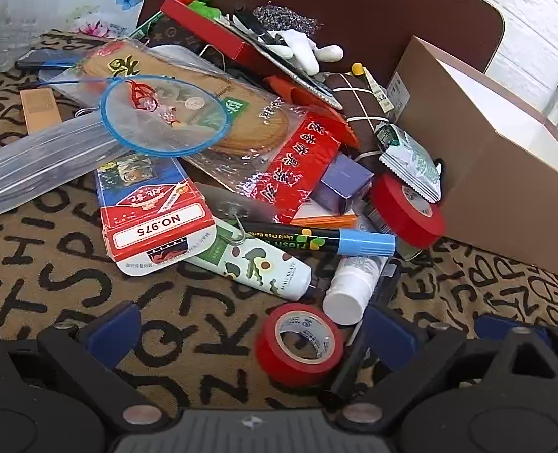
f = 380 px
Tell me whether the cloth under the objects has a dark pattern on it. Yes, it does.
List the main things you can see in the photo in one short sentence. There are red tape rolls, a blue-capped marker, a tube, a small white bottle, a red and white box, plastic packets, and a cardboard box on a patterned cloth.
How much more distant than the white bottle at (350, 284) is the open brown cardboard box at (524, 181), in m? Close to 0.053 meters.
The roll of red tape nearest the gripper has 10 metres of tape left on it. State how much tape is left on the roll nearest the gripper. 10 metres
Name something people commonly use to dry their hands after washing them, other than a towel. An air hand dryer
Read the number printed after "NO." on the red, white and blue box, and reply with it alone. 975
